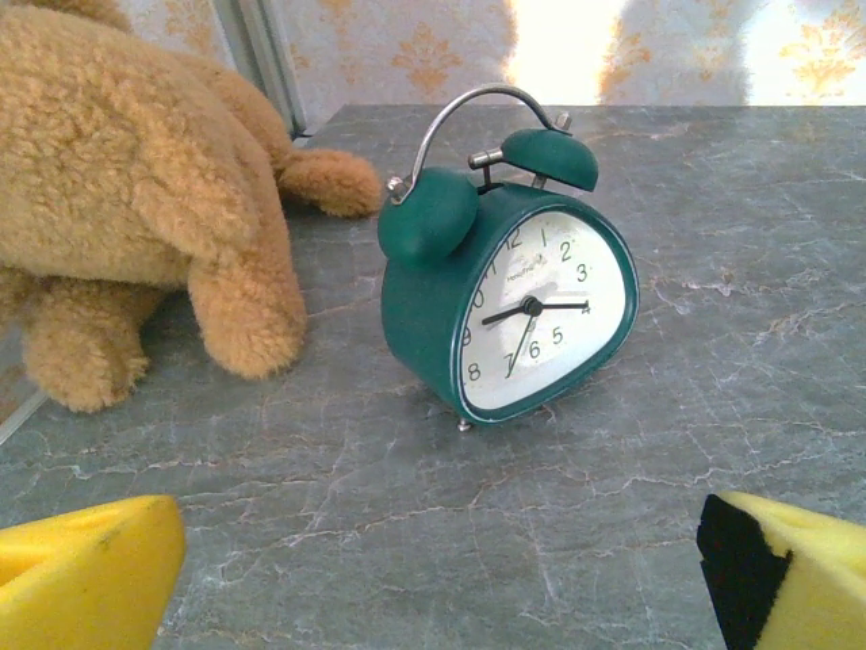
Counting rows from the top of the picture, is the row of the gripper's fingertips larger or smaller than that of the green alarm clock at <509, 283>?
Larger.
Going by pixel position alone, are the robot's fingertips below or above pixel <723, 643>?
Above.
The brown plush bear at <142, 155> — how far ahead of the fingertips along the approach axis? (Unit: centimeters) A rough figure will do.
12 cm.
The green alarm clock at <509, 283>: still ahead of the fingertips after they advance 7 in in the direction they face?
No.
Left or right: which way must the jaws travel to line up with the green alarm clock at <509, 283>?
Right.
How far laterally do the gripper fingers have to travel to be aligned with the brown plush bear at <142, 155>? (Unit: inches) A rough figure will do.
Left: 4 in.
